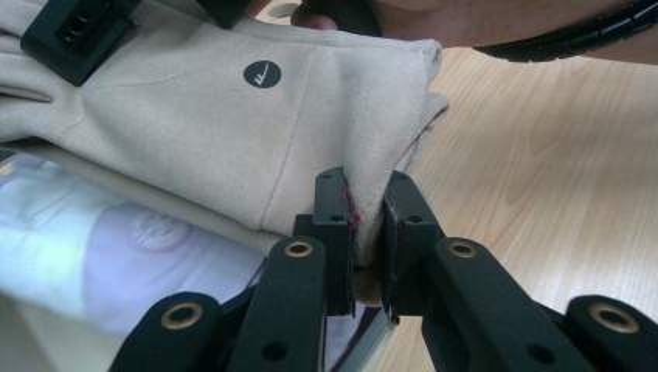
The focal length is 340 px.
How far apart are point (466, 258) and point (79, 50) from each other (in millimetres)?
159

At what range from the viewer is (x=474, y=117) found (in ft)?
1.02

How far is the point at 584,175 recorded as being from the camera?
0.26 m

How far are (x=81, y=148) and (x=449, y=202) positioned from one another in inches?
8.98

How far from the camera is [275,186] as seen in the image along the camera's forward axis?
118 millimetres

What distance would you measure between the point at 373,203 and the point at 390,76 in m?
0.04

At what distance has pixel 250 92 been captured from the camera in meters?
0.14

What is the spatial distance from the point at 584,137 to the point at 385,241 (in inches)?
11.02

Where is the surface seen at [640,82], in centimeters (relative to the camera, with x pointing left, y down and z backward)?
(-29.1, -9.7, -31.3)

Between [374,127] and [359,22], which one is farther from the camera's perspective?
[359,22]

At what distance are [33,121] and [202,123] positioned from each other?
0.08 metres

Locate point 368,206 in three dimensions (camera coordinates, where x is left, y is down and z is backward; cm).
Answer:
(-1.1, 0.6, -9.5)

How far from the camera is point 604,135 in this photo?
0.913 ft

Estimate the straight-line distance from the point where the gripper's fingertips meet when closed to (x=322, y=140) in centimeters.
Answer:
2.8

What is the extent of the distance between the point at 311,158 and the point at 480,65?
316 mm

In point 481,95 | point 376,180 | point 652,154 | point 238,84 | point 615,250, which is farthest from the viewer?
point 481,95

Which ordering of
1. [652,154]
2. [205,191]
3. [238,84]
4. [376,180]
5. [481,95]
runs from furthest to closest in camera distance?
[481,95] → [652,154] → [238,84] → [205,191] → [376,180]

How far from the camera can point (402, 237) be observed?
77 mm

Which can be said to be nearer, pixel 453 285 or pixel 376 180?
pixel 453 285

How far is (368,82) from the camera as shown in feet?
0.36

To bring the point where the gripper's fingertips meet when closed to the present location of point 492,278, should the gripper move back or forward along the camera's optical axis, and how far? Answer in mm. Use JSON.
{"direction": "back", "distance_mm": 51}

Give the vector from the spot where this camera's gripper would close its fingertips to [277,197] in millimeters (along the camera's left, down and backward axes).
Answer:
(28, -4, -3)

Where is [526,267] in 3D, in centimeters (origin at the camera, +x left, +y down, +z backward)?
(-12.8, 5.2, -21.7)

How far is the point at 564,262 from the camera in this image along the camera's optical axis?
0.708 feet

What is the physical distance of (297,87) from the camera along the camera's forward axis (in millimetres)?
134

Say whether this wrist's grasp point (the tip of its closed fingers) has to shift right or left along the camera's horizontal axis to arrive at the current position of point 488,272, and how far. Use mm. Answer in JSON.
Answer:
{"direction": "right", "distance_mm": 21}

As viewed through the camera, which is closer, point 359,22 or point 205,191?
point 205,191
